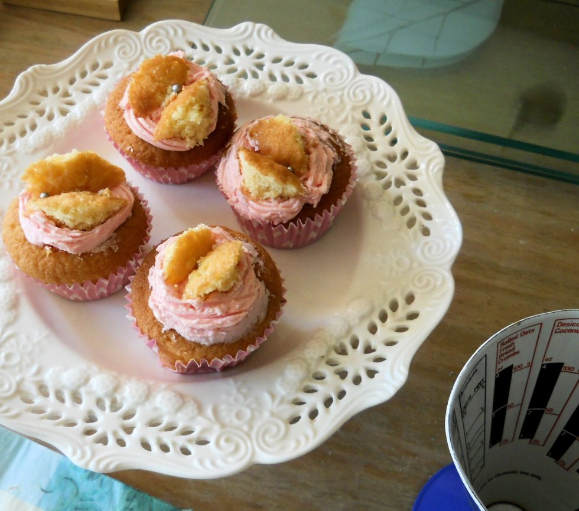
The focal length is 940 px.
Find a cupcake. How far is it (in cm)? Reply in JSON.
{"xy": [205, 298], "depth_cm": 39.3}
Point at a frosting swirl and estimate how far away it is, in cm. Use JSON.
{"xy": [308, 179], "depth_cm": 43.6}
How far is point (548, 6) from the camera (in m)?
0.576
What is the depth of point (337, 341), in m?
0.418
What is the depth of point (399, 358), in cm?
40.1
